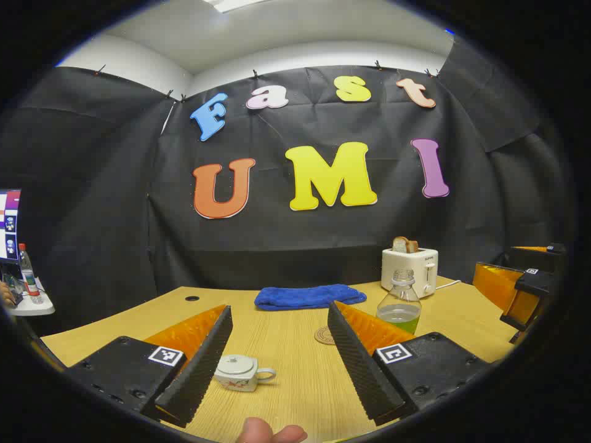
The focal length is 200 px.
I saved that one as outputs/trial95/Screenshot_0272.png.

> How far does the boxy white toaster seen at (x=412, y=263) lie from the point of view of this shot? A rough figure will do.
roughly 46cm
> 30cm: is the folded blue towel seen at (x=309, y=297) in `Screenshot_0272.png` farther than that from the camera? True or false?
true
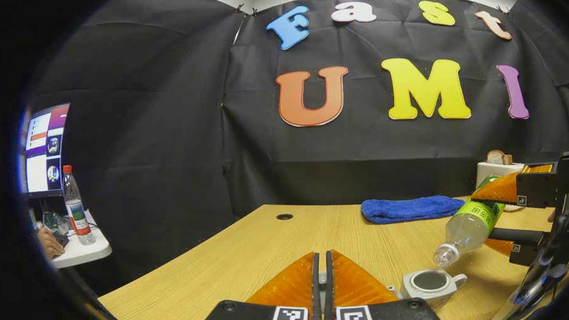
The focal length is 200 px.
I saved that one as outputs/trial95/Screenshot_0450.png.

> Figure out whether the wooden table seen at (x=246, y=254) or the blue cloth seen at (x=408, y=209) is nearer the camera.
the wooden table
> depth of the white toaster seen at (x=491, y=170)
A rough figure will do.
roughly 36cm
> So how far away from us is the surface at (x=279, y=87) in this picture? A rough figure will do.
roughly 83cm
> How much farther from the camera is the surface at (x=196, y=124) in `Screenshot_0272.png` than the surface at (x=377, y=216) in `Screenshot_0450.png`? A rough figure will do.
38cm
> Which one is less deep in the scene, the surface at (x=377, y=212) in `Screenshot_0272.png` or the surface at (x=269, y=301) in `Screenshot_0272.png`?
the surface at (x=269, y=301) in `Screenshot_0272.png`
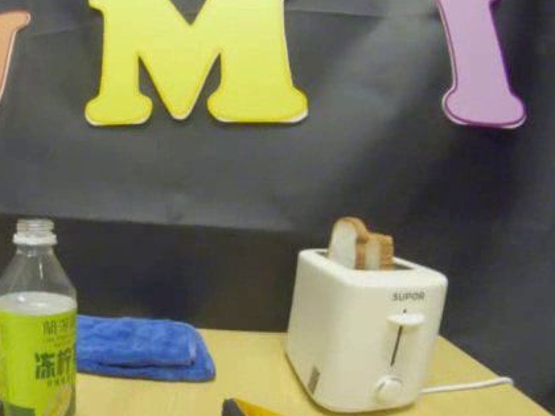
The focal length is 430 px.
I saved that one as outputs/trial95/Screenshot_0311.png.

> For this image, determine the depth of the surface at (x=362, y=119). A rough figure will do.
roughly 61cm
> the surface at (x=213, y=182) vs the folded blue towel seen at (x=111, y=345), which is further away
the surface at (x=213, y=182)
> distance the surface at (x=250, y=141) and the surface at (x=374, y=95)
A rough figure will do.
roughly 21cm
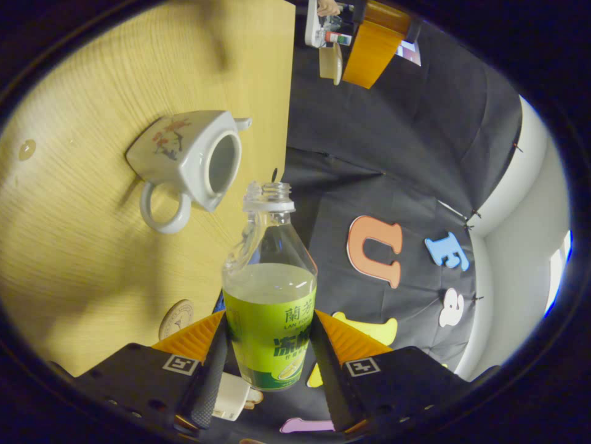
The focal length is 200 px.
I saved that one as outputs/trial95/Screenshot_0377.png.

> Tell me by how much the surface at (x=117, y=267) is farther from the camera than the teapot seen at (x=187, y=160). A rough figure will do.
roughly 2cm
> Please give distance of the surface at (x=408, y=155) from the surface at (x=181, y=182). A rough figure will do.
roughly 107cm
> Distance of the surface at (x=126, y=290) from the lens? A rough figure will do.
roughly 12cm
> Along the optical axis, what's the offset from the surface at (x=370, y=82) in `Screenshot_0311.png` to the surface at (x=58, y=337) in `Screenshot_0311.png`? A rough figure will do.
roughly -37cm
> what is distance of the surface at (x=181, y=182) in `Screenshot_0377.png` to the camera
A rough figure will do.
roughly 10cm
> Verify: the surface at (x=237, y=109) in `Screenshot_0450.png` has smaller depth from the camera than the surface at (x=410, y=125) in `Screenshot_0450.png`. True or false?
false
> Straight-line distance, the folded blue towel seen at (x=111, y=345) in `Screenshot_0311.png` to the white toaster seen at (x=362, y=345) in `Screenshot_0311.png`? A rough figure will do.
roughly 30cm
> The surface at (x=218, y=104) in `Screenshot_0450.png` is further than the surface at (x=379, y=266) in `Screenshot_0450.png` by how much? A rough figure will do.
roughly 62cm
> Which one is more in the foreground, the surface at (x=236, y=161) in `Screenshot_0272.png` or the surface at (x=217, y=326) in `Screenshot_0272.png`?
the surface at (x=217, y=326) in `Screenshot_0272.png`
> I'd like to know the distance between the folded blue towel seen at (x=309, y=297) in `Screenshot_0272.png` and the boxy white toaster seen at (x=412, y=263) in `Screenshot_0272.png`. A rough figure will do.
roughly 33cm
